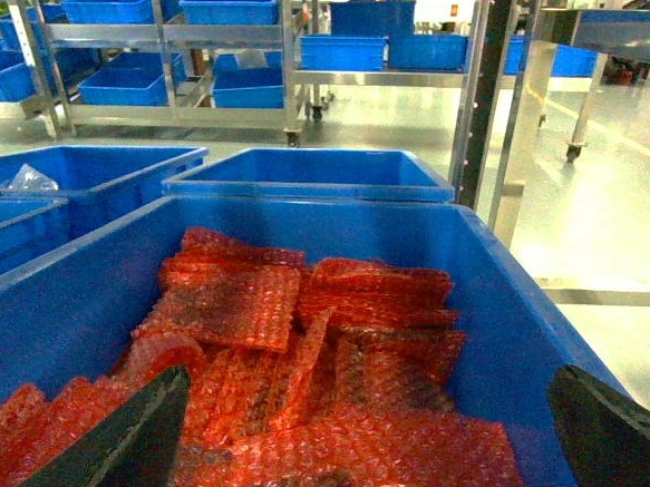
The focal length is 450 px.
pixel of the wrap crate: (297, 380)
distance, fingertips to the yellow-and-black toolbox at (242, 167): can't see any yellow-and-black toolbox
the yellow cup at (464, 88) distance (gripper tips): not in view
